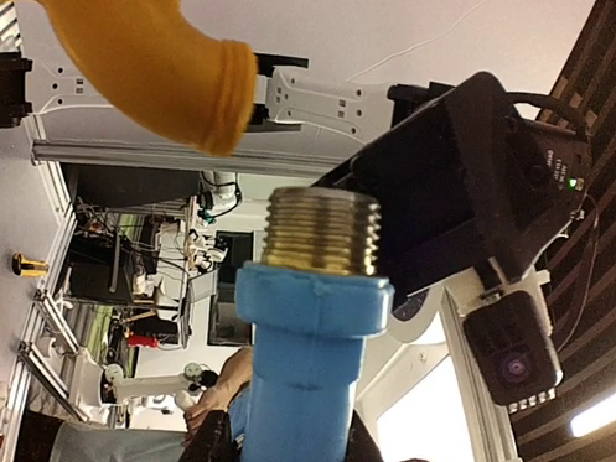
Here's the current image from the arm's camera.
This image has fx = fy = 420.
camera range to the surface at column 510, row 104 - 0.125 m.
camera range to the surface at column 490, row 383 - 0.184 m.
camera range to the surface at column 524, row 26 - 0.577 m.
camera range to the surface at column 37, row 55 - 0.549 m.
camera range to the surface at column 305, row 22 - 0.571 m.
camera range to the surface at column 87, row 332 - 3.073 m.
